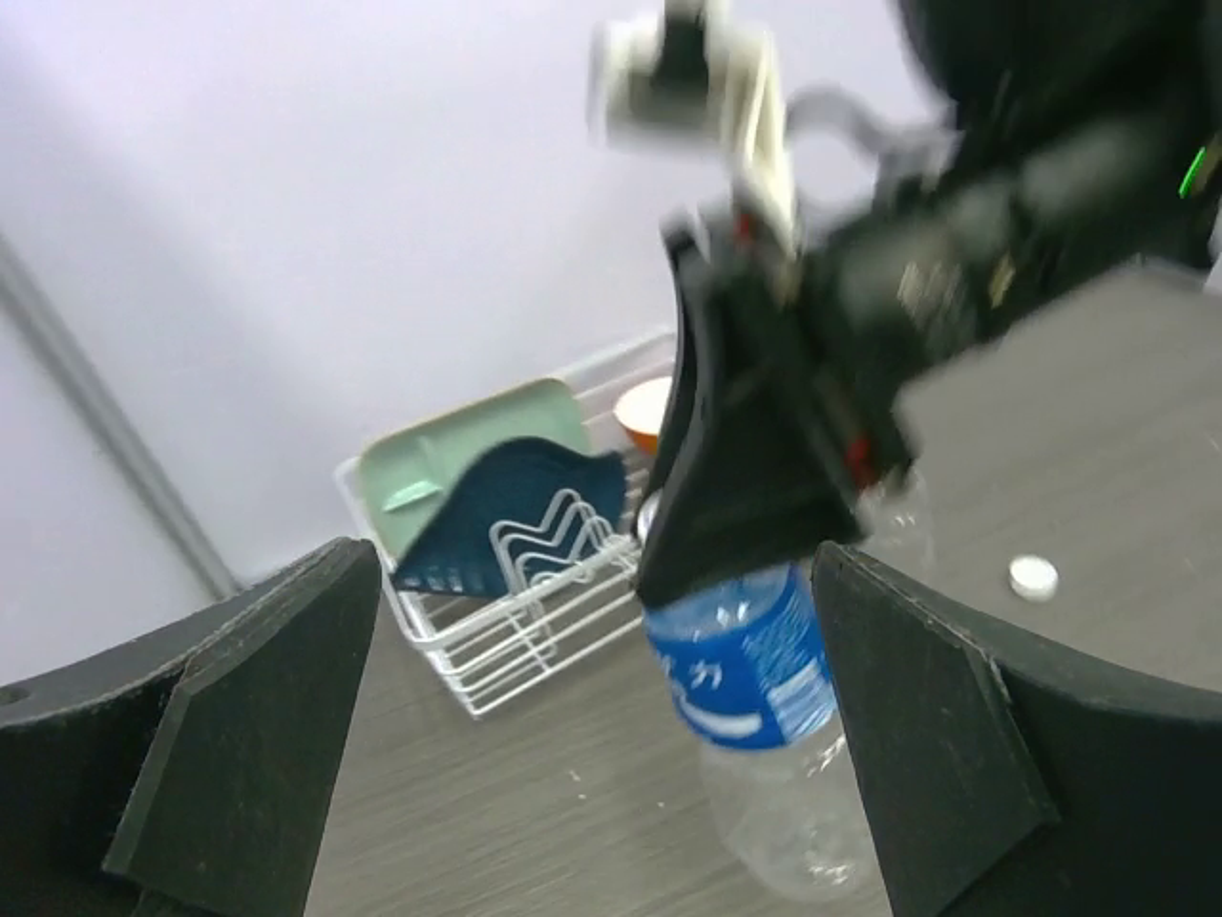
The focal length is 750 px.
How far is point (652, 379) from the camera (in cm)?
84.4
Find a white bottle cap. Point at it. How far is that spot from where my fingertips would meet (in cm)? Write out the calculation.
Where the fingertips would meet: at (595, 554), depth ≈ 14.9 cm
White bottle cap: at (1033, 577), depth ≈ 57.1 cm
Forward = object depth - fingertip depth = 57.1 - 14.9 = 42.2 cm
Right of the fingertips ≈ 32.7 cm
Down from the fingertips ≈ 7.0 cm
Total distance = √(forward² + right² + down²) = √(42.2² + 32.7² + 7.0²) = 53.8 cm
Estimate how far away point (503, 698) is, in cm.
58.4
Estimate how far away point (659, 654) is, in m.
0.279
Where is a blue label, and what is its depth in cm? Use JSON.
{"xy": [749, 686], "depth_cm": 27.0}
